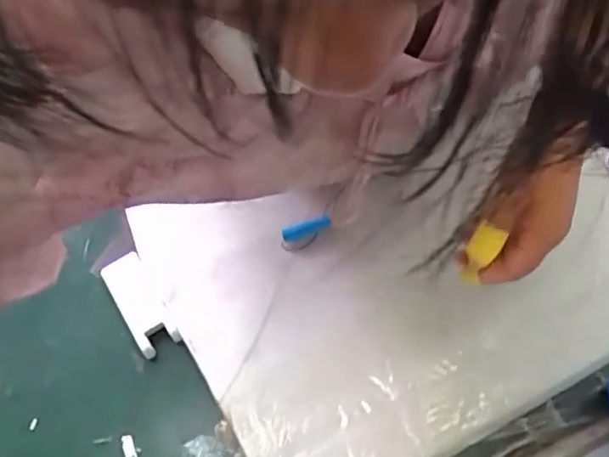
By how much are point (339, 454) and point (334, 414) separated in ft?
0.109

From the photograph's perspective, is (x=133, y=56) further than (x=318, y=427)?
No

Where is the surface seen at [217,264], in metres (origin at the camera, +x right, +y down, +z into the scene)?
(-0.084, 0.035, 0.582)

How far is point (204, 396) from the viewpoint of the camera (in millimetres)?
548

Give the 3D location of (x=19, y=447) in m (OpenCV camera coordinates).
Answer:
(-0.252, 0.194, 0.530)

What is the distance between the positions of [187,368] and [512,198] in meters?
0.328

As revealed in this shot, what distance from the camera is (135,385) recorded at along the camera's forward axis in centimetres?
55.8

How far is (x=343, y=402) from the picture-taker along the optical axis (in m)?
0.532

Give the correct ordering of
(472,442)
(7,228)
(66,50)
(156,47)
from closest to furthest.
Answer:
(66,50) < (156,47) < (7,228) < (472,442)

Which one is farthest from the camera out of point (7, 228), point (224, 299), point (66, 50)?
point (224, 299)

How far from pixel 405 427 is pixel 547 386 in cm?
13.2

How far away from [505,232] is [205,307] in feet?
0.925

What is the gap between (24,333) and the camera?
0.581 metres

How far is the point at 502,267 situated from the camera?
1.465 ft

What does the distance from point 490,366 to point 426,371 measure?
0.058m

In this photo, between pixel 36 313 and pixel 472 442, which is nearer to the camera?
pixel 472 442

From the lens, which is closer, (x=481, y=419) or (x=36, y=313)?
(x=481, y=419)

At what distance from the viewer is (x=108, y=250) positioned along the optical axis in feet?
1.976

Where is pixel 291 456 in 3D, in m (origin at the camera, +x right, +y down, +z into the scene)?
(-0.011, 0.197, 0.516)

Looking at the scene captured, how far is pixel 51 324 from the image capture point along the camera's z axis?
584mm

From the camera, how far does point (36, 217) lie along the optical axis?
0.323 meters

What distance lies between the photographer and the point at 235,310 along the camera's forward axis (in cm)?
56.2
